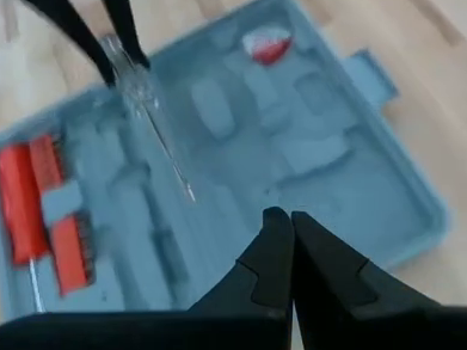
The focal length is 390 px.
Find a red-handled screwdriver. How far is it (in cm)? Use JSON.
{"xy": [22, 206], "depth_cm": 25.7}
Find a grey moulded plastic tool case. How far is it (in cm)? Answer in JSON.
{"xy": [278, 135], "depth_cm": 25.1}
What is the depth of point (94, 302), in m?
0.229
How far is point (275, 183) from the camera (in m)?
0.241
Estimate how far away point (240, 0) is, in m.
0.318
